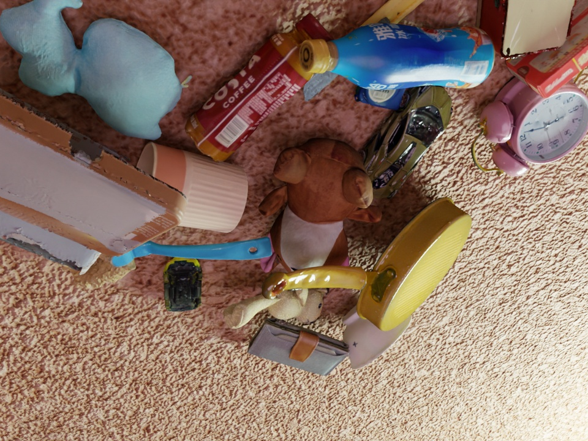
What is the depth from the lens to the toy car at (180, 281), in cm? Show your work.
Edges: (182, 257), (182, 311)
Actual size across the line of sight ≈ 7.0 cm
Apparent size = 311 − 257 = 54 px
Focal length ≈ 560 px
Distance = focal length × actual size / apparent size = 560 × 7.0 / 54 = 72.6 cm
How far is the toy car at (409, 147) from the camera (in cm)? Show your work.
Edges: (450, 97), (374, 198)
Actual size across the line of sight ≈ 15.3 cm
Apparent size = √((450 − 374)² + (198 − 97)²) = 126 px
Distance = focal length × actual size / apparent size = 560 × 15.3 / 126 = 68.0 cm
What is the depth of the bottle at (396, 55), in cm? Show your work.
Edges: (298, 55), (494, 55)
Actual size across the line of sight ≈ 19.9 cm
Apparent size = 494 − 298 = 196 px
Distance = focal length × actual size / apparent size = 560 × 19.9 / 196 = 56.9 cm
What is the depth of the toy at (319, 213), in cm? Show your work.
Edges: (319, 137), (319, 266)
Actual size across the line of sight ≈ 15.4 cm
Apparent size = 266 − 137 = 129 px
Distance = focal length × actual size / apparent size = 560 × 15.4 / 129 = 66.9 cm
